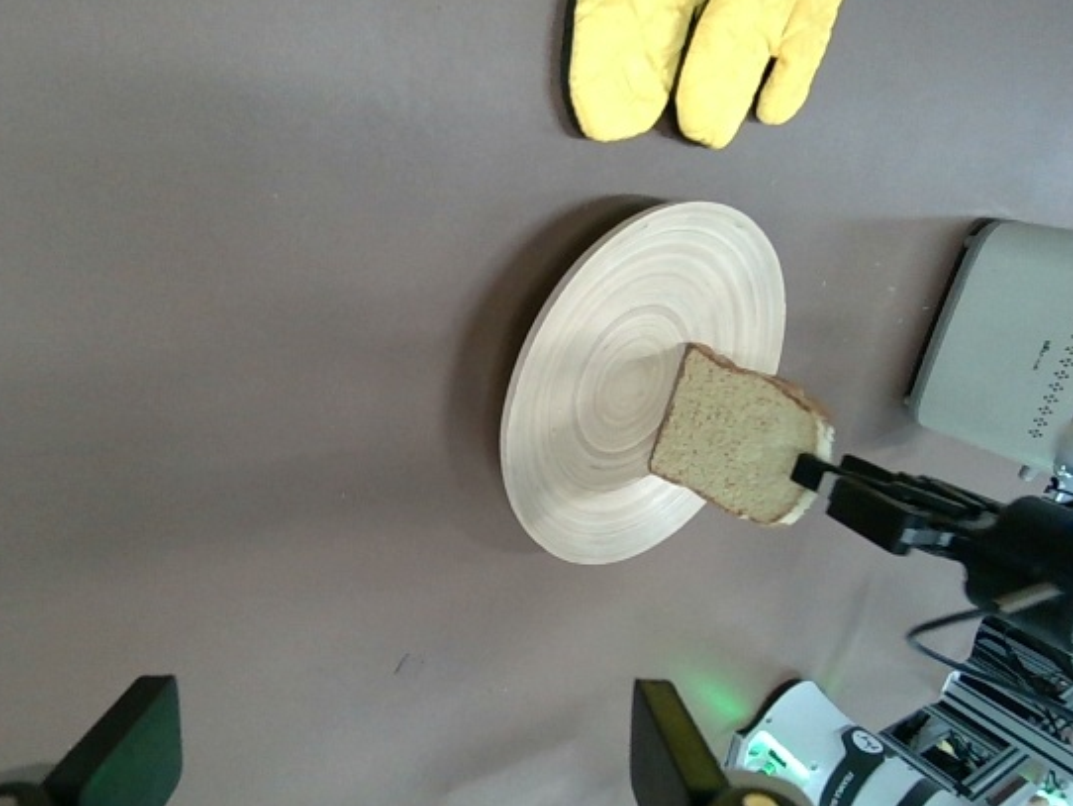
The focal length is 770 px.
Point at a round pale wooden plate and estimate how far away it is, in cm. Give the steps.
Pixel: (687, 272)
Edge pixels: (544, 547), (731, 209)
Size in pixels = sqrt((731 - 544)^2 + (547 - 209)^2) = 386 px
Real size ≈ 28.9 cm
Depth = focal length * real size / size in pixels = 770 * 28.9 / 386 = 57.7 cm
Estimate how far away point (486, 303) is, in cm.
52.8
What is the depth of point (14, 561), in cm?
41.8
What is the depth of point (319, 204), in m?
0.44
